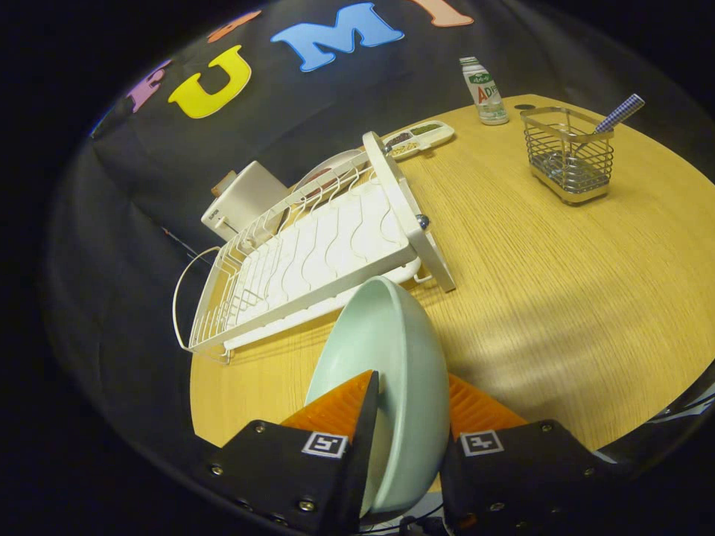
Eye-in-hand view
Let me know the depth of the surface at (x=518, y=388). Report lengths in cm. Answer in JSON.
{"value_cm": 13.1}
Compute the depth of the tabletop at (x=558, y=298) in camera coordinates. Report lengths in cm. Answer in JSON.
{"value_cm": 15.0}
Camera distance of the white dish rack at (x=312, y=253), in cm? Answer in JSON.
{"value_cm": 38.9}
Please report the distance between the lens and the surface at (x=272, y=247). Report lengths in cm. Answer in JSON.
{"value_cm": 49.1}
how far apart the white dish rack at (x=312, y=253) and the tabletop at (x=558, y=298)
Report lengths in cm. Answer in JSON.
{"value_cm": 34.1}
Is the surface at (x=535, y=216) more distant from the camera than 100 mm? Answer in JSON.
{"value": true}
